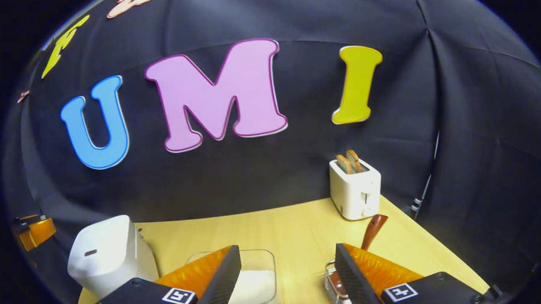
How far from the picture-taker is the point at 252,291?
0.323m

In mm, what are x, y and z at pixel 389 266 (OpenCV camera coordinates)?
(73, 79, 82)

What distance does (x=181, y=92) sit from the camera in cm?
47.0

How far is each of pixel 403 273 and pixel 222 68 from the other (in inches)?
22.21

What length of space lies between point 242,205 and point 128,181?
44.9 cm

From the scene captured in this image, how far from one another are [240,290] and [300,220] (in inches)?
14.09

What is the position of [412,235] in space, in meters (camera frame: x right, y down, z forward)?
(0.416, 0.267, 0.395)

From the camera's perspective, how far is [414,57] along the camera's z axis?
1.656 ft

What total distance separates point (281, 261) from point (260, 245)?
0.348 ft

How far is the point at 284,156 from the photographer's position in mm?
633

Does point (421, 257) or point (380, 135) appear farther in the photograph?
point (380, 135)

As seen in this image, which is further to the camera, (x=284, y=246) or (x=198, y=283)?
(x=284, y=246)

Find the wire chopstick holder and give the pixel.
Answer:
(332,292)

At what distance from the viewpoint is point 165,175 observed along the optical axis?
22.57 inches

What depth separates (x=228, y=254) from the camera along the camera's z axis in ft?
0.396

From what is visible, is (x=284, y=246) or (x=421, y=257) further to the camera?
(x=284, y=246)

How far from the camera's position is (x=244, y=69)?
0.483m

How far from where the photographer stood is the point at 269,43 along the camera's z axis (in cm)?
46.4
